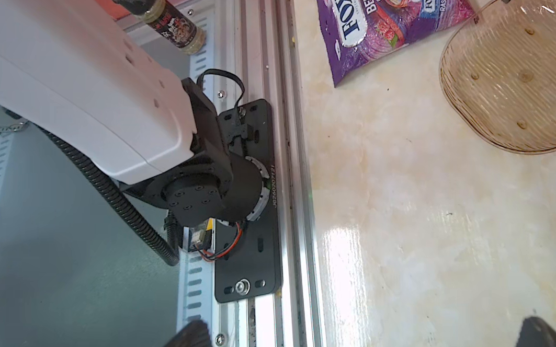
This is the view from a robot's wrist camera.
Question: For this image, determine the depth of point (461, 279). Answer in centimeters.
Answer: 27.3

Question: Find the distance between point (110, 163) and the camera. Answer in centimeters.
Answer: 24.2

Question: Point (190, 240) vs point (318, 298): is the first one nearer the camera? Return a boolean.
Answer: False

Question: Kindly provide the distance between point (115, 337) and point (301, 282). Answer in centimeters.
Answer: 22.5

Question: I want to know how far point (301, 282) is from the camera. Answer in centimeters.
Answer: 35.0

